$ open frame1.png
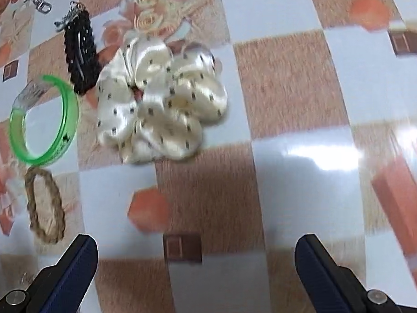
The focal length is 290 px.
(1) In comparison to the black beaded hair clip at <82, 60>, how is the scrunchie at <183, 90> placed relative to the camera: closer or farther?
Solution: closer
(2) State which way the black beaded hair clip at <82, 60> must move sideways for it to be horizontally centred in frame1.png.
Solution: right
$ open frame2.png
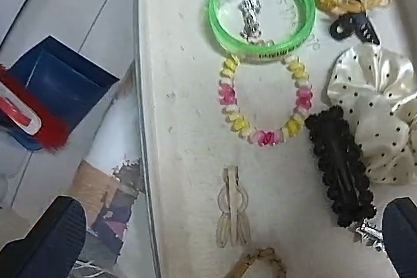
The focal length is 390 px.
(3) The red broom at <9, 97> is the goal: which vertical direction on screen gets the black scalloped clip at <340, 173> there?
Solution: up
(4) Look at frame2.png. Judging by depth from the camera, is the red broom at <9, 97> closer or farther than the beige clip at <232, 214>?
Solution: farther
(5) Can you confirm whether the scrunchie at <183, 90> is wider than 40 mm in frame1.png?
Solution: yes
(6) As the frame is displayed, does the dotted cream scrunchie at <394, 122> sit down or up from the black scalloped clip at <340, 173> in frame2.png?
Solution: up
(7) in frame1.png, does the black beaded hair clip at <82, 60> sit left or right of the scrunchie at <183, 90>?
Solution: left
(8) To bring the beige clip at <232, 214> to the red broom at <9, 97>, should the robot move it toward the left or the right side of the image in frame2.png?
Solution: left
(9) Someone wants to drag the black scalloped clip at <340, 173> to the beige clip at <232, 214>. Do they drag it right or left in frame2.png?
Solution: left
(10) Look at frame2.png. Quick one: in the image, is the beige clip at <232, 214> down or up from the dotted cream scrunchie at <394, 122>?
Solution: down
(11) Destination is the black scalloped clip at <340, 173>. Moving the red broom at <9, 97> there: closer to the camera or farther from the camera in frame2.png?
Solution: closer
